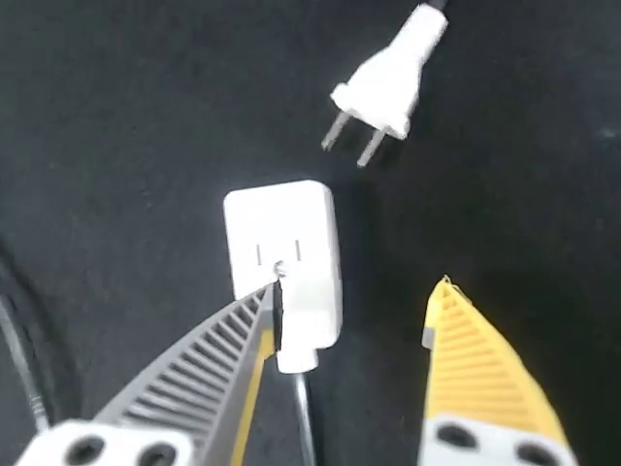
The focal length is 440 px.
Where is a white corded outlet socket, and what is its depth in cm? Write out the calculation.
Position in the image: (281, 225)
Edge pixels: (276, 185), (297, 372)
Size in the image = √((297 − 276)² + (372 − 185)²) = 188 px
Physical size ≈ 5.8 cm
Depth = focal length × physical size / size in the image = 440 × 5.8 / 188 = 13.6 cm
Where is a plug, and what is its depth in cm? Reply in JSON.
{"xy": [378, 96], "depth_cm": 13.5}
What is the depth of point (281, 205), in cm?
13.5
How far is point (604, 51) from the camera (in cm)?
13.6
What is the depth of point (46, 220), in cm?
17.1
